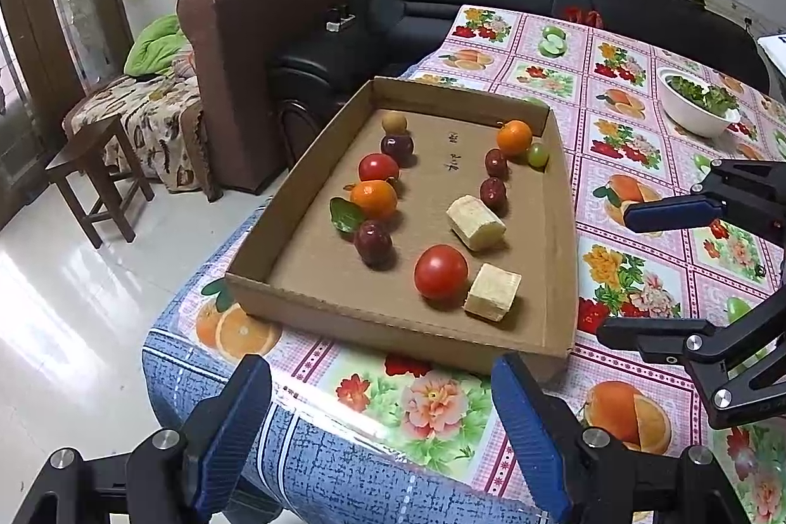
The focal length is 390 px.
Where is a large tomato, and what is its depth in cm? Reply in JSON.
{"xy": [441, 273], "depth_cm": 22.2}
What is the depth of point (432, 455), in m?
0.173
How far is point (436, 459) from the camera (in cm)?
17.1
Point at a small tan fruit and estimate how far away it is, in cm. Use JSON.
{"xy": [394, 121], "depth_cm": 35.4}
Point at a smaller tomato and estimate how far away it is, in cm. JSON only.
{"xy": [378, 167], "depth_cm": 29.1}
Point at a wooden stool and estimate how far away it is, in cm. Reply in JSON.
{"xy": [96, 172], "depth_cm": 119.0}
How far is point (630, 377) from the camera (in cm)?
19.4
